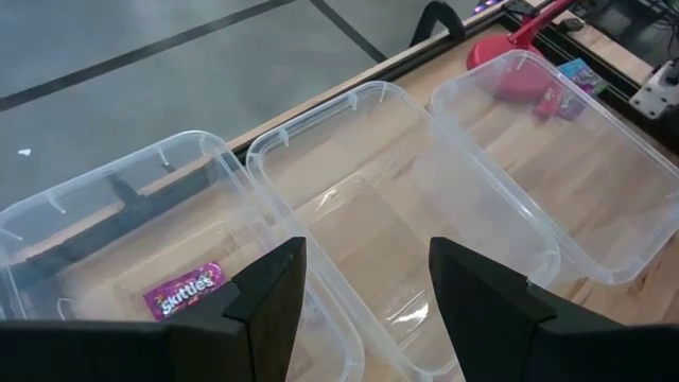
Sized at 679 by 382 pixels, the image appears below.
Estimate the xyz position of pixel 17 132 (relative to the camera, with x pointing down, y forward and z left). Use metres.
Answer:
(-0.261, 1.430, 1.364)

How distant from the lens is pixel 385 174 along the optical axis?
1.597ft

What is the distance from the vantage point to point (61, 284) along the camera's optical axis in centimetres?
36.3

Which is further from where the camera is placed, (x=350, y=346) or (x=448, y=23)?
(x=448, y=23)

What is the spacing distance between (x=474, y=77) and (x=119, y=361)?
472 mm

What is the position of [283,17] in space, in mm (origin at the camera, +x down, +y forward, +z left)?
(-1026, 1984, 338)

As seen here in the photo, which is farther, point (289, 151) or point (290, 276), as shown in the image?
point (289, 151)

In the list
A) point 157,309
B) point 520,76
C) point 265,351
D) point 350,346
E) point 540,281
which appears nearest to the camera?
point 265,351

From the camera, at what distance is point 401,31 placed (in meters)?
2.067

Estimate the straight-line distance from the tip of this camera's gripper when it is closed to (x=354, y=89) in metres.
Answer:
0.309

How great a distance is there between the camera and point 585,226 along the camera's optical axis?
0.490 metres

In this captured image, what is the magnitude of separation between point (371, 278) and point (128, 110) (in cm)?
159.2

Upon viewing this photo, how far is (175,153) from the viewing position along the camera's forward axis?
12.28 inches

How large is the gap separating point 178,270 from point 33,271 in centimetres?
13.6

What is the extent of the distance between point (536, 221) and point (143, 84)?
181.9 centimetres

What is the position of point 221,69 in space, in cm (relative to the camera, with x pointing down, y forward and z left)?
(-63.4, 173.8, 61.4)

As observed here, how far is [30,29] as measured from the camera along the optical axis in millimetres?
1696

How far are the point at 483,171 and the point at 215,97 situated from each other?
1.585 m

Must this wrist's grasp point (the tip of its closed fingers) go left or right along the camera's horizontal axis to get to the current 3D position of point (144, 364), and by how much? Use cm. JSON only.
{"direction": "left", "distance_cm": 3.1}

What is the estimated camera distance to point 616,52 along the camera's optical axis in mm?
685

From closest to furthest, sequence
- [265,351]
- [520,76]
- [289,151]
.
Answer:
[265,351] → [289,151] → [520,76]

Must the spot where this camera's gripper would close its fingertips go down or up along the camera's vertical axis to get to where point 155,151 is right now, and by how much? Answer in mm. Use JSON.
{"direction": "up", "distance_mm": 57}

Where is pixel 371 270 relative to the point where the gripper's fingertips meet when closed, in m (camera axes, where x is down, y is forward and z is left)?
(0.073, 0.310, -0.026)

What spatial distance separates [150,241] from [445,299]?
15.66 inches

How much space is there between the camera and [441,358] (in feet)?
1.256

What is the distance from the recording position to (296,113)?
49.8cm

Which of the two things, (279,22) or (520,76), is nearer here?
(520,76)
